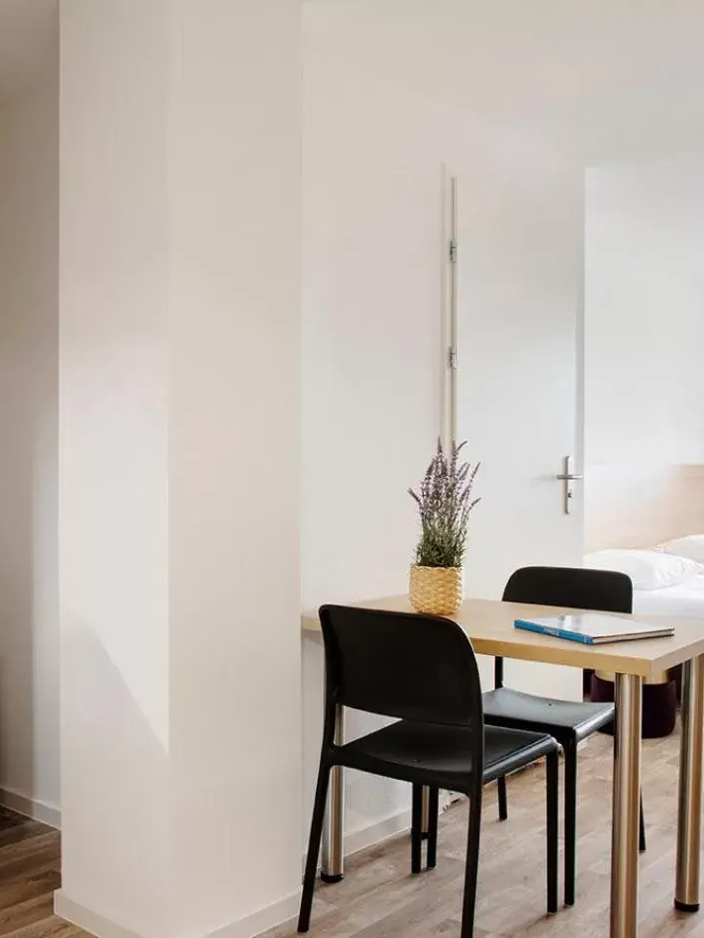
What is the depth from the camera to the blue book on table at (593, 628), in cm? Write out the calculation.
Edge pixels: (514, 627), (674, 627)
Physical size across the line of sight ≈ 38.5 cm
Apparent size = 674 - 514 = 160 px
Focal length ≈ 1010 px
Distance from the camera = focal length × physical size / apparent size = 1010 × 38.5 / 160 = 243.0 cm
